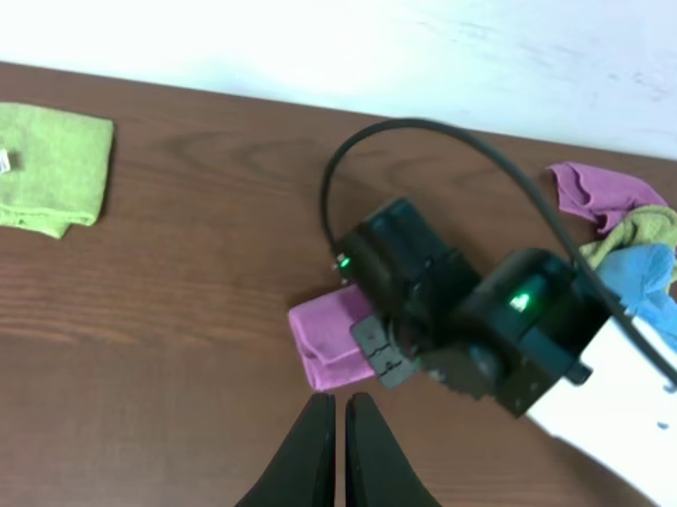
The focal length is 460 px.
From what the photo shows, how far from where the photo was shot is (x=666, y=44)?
0.62 m

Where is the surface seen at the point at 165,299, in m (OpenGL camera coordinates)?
(-0.189, -0.050, -0.499)

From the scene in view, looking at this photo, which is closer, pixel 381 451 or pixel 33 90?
pixel 381 451

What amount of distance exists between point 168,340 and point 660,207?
683 mm

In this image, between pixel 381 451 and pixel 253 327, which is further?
pixel 253 327

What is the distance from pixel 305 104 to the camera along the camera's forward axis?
665 mm

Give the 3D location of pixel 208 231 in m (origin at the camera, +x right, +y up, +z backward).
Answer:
(-0.155, 0.026, -0.544)

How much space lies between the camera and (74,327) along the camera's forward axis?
0.46 metres

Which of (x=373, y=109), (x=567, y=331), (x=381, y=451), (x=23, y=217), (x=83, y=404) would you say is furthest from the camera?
(x=373, y=109)

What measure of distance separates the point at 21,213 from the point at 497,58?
0.61m

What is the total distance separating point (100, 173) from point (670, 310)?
2.387 feet

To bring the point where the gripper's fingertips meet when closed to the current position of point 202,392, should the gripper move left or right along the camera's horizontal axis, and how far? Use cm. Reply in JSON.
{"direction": "left", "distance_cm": 13.9}

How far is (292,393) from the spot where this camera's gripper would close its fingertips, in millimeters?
416

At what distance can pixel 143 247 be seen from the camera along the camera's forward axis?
516 millimetres

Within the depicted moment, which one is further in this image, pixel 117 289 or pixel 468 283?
pixel 117 289

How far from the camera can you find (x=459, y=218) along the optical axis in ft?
2.13

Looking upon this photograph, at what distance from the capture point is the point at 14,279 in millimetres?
468

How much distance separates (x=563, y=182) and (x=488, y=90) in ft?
0.59

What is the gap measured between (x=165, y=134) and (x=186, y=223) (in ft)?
0.43

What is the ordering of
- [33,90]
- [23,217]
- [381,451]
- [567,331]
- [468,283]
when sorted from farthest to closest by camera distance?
1. [33,90]
2. [23,217]
3. [468,283]
4. [567,331]
5. [381,451]

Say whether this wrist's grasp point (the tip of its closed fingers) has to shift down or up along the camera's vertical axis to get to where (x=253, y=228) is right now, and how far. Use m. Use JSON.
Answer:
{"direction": "up", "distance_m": 0.064}

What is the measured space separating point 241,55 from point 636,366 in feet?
1.86

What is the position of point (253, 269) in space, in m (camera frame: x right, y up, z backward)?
(-0.101, -0.019, -0.539)

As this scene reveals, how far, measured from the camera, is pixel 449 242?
0.63 m

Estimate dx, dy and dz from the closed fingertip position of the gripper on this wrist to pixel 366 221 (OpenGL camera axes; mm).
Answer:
(18, 54, -195)

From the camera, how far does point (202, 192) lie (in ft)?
1.85

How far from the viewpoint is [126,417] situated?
442 mm
